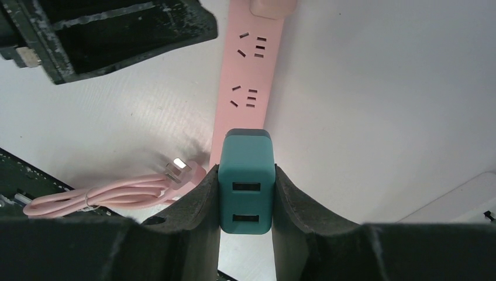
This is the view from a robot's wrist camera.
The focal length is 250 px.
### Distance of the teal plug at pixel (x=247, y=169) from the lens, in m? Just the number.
0.115

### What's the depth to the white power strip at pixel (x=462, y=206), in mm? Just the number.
235

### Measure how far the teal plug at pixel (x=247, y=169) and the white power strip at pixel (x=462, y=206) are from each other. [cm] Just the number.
24.0

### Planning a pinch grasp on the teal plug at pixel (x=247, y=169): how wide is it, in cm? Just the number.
2.5

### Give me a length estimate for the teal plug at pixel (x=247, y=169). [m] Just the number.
0.057

